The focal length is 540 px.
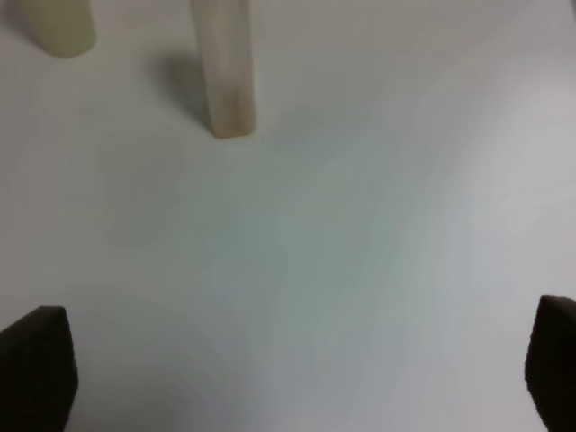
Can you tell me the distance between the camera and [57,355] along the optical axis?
0.109m

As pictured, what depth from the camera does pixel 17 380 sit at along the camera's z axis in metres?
0.094

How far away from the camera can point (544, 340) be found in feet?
0.375

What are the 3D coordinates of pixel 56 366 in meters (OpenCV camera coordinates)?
(-0.045, 0.029, 0.108)

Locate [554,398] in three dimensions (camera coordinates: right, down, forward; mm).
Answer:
(54, 36, 111)

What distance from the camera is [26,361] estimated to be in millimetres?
97

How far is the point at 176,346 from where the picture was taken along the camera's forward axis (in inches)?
12.41

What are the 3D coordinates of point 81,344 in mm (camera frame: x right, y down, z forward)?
(-118, 72, 314)

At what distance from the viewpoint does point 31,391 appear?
0.324 feet

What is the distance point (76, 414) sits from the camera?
0.966ft

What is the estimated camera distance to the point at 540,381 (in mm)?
116

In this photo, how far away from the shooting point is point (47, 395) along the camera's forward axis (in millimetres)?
105
